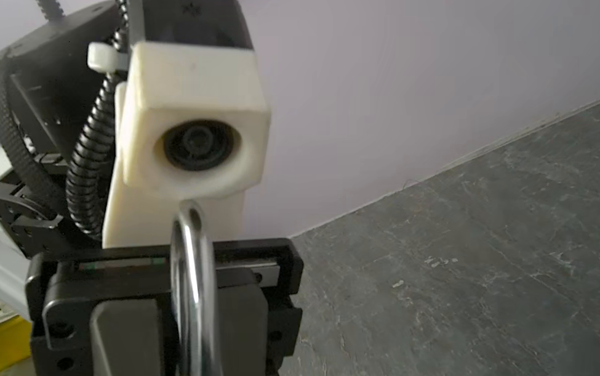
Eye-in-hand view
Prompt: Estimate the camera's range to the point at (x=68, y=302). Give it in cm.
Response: 11.8 centimetres

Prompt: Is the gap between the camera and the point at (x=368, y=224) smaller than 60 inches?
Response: yes

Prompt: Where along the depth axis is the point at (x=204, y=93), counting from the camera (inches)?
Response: 3.5 inches

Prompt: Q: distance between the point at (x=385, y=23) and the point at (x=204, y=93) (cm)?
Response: 55.5 centimetres

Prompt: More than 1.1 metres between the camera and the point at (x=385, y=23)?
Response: no

